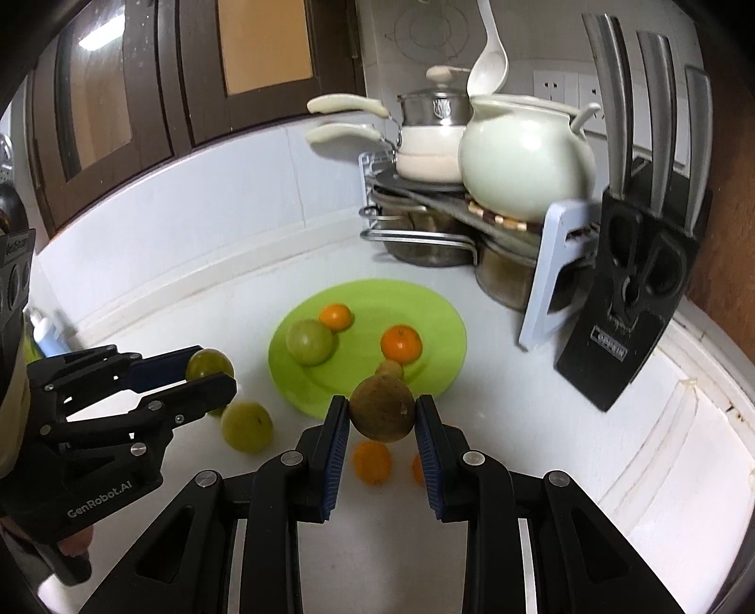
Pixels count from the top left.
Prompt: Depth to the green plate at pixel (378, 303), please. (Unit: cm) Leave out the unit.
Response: 38.5

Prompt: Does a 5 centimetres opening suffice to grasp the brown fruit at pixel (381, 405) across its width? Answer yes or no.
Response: yes

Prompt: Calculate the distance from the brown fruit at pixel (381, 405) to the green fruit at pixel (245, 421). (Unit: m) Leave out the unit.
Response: 0.169

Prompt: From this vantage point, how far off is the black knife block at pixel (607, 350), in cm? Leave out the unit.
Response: 21.1

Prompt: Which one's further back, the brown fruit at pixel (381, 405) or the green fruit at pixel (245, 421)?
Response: green fruit

